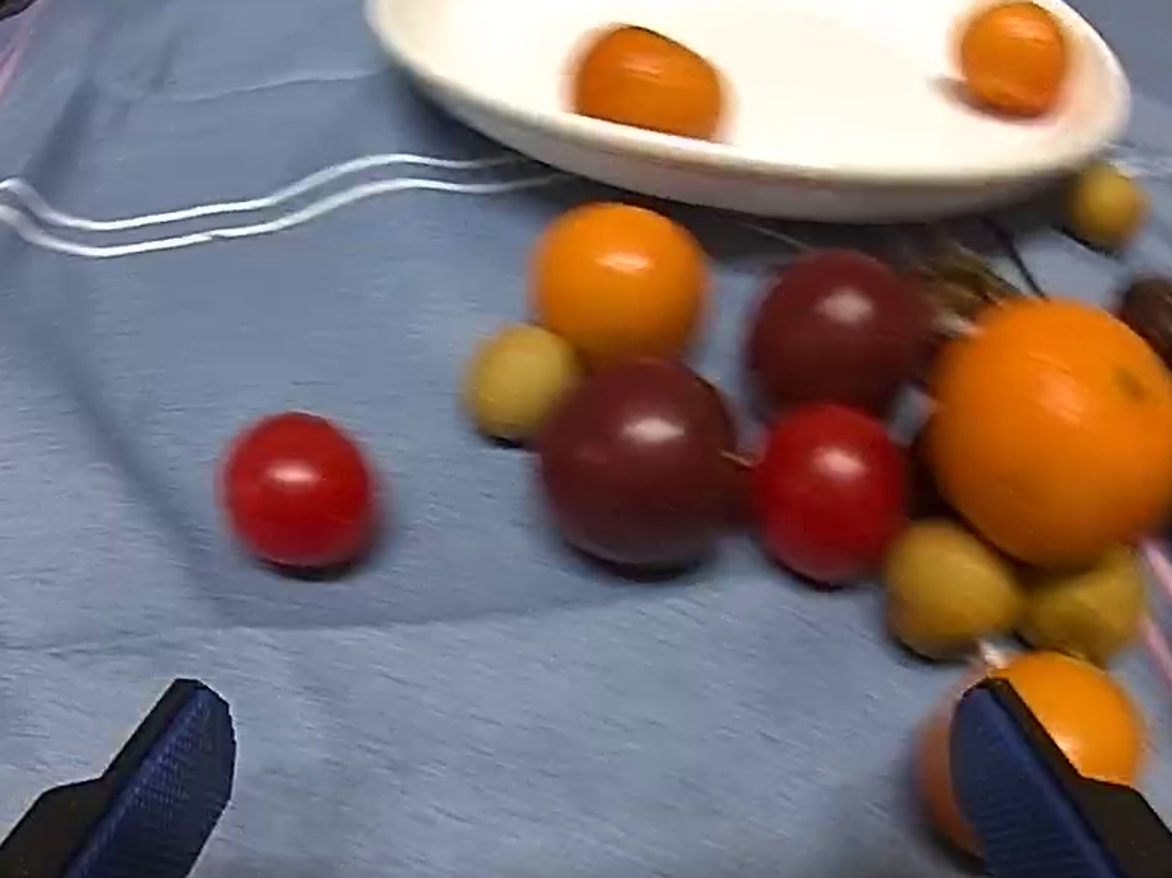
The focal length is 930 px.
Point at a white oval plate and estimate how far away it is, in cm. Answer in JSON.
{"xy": [821, 9], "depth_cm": 34.1}
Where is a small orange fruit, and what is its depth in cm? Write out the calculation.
Position in the image: (619, 275)
Edges: (531, 284), (705, 284)
Size in pixels = 705 - 531 = 174 px
Real size ≈ 3.7 cm
Depth = focal length * real size / size in pixels = 930 * 3.7 / 174 = 19.8 cm
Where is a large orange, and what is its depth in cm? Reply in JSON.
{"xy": [1064, 445], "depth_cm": 12.8}
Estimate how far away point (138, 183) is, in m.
0.259
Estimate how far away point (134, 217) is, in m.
0.247
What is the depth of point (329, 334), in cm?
21.6
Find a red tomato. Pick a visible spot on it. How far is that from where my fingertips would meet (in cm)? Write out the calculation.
Where the fingertips would meet: at (586, 680), depth ≈ 13.1 cm
Red tomato: at (293, 472), depth ≈ 16.0 cm
Forward = object depth - fingertip depth = 16.0 - 13.1 = 2.9 cm
Right of the fingertips ≈ -5.2 cm
Down from the fingertips ≈ -2.9 cm
Distance = sqrt(forward^2 + right^2 + down^2) = sqrt(2.9^2 + (-5.2)^2 + (-2.9)^2) = 6.6 cm
